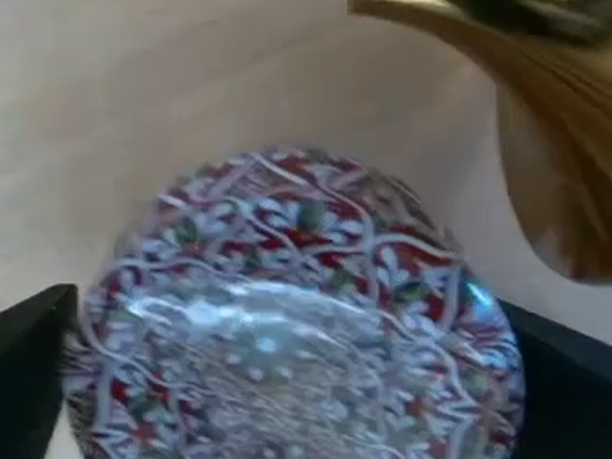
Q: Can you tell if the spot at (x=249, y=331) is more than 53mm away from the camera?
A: Yes
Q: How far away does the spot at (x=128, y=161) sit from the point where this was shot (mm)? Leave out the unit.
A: 105
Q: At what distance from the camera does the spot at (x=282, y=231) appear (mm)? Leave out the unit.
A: 75
